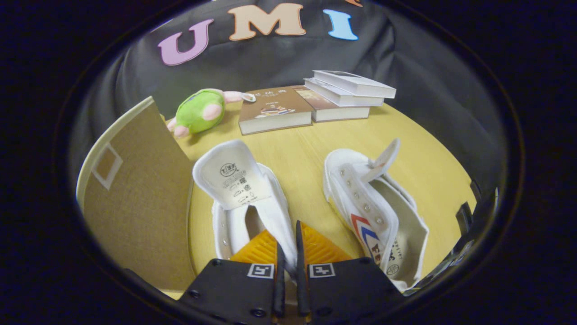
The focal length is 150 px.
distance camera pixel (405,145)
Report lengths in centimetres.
Its depth is about 28.3cm.
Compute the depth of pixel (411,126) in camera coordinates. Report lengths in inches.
The depth is 13.8in.
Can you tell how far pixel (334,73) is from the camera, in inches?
I'd estimate 16.0in.
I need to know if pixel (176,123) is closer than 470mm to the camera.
Yes
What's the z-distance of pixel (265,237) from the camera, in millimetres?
Pixel (265,237) sits about 114mm away.
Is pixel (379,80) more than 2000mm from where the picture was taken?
No
